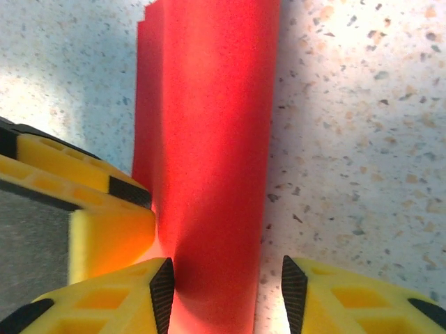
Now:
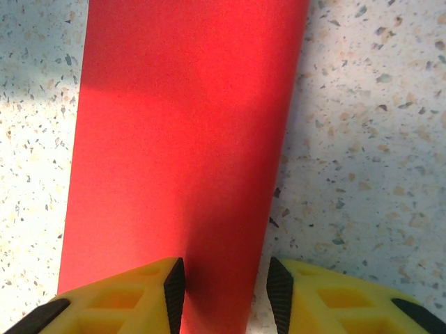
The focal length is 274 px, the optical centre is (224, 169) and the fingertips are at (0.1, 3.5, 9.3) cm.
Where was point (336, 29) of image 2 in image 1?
[332, 40]
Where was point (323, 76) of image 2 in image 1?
[325, 83]
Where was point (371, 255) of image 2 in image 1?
[393, 244]
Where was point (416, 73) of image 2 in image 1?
[412, 66]
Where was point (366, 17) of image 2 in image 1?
[357, 25]
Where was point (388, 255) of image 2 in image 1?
[410, 242]
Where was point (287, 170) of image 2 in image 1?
[304, 169]
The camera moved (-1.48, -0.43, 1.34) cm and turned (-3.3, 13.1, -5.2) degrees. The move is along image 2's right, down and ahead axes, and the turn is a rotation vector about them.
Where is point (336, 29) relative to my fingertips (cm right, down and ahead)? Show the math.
Match in image 1: (332, 40)
Lens distortion: small
Corrected for the turn = (332, 40) rotated by (3.3, -13.1, 5.2) degrees = (278, 37)
Disparity in x = 278 − 336 = -58 px
Pixels from centre = 278 − 224 = 54 px
Depth = (focal length × move right − pixels from centre × move ahead) ÷ disparity = (274 × (-1.48) − 54 × 1.34) ÷ (-58) = (-405.52 − 72.36) ÷ (-58) = -477.88 ÷ (-58) = 8.2 cm
Right of the camera = (x − centre x) × depth ÷ focal length = (336 − 224) × 8.2 ÷ 274 = 3.4 cm
Down from the camera = (y − centre y) × depth ÷ focal length = (29 − 169) × 8.2 ÷ 274 = -4.2 cm
From the fingertips = (right, down, depth) − fingertips = (3.4, -4.2, 8.2) − (0.1, 3.5, 9.3) = (3.3, -7.7, -1.1) cm
Between the fingers? no
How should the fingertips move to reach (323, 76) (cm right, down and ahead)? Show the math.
Match in image 1: (325, 83)
Lens distortion: small
Corrected for the turn = (325, 83) rotated by (3.3, -13.1, 5.2) degrees = (267, 77)
Disparity in x = 267 − 323 = -56 px
Pixels from centre = 267 − 224 = 43 px
Depth = (focal length × move right − pixels from centre × move ahead) ÷ disparity = (274 × (-1.48) − 43 × 1.34) ÷ (-56) = (-405.52 − 57.62) ÷ (-56) = -463.14 ÷ (-56) = 8.3 cm
Right of the camera = (x − centre x) × depth ÷ focal length = (323 − 224) × 8.3 ÷ 274 = 3.0 cm
Down from the camera = (y − centre y) × depth ÷ focal length = (76 − 169) × 8.3 ÷ 274 = -2.8 cm
From the fingertips = (right, down, depth) − fingertips = (3.0, -2.8, 8.3) − (0.1, 3.5, 9.3) = (2.9, -6.3, -1.0) cm
Between the fingers? no
